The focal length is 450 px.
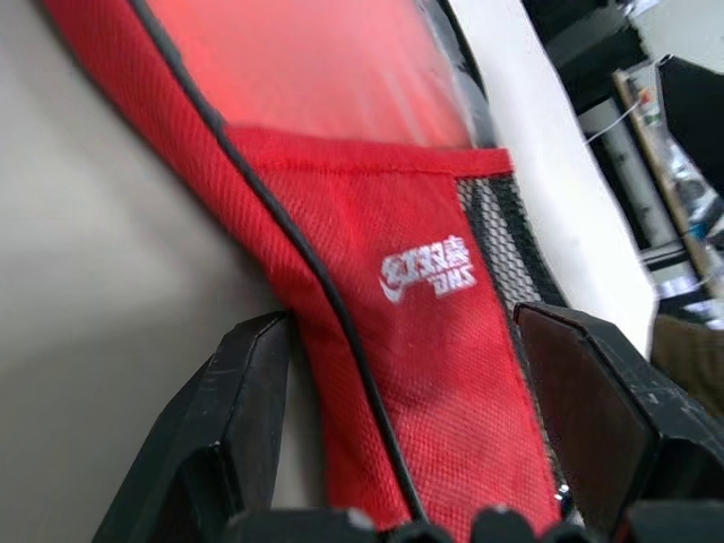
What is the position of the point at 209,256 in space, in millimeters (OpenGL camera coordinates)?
(-34, 4, -98)

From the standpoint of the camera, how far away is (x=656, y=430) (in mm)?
60

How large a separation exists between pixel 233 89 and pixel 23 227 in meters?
0.05

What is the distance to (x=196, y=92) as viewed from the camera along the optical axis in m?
0.09

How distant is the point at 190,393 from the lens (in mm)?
68

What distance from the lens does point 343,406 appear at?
0.09 meters

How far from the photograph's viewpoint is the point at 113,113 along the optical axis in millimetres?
92

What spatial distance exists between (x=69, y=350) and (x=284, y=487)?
49 mm

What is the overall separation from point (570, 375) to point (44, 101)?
0.11 meters

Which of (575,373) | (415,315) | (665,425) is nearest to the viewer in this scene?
(665,425)

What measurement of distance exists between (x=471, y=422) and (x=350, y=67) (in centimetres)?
11.5

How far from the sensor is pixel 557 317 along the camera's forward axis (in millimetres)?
87

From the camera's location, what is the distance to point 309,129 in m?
0.12

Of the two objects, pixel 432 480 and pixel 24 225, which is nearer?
pixel 24 225

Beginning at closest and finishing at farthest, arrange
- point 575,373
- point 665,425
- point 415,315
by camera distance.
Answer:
point 665,425, point 575,373, point 415,315

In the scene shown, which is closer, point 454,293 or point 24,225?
point 24,225

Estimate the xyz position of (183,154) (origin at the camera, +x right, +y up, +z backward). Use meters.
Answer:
(-0.037, 0.025, -0.091)

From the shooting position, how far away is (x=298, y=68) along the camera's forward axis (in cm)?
12.6

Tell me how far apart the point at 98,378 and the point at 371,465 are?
5.4 centimetres

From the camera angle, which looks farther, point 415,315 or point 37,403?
point 415,315

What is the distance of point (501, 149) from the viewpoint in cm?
20.0

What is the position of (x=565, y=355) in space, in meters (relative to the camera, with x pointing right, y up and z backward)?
(0.038, -0.016, -0.084)

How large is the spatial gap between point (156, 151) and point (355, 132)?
0.193 ft
